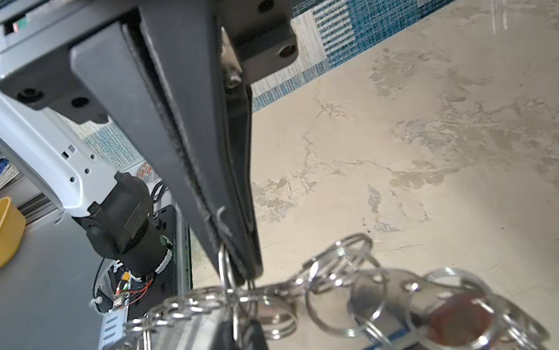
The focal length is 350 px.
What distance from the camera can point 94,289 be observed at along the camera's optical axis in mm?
525

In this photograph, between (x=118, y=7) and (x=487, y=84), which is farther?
(x=487, y=84)

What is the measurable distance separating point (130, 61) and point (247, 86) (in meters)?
0.063

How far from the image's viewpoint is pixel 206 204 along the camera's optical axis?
9.9 cm

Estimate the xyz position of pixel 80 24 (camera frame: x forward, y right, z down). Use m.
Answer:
(0.094, -0.059, -0.042)

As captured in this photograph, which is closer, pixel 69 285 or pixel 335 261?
pixel 335 261

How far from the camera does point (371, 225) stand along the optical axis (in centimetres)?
42.8

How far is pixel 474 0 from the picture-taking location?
0.658m

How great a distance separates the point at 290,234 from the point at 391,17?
52.1 centimetres

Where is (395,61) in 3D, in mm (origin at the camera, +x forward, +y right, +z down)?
(628, 200, -188)

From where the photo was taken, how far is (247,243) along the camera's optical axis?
0.336ft

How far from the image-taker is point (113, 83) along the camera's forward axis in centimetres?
9.4

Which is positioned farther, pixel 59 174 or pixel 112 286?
pixel 112 286

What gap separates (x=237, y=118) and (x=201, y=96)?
1.63 inches

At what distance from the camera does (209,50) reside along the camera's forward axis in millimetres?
94

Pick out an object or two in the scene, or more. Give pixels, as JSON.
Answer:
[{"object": "grey band", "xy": [382, 296]}]

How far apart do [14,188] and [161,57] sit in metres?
0.910

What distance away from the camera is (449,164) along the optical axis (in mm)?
443
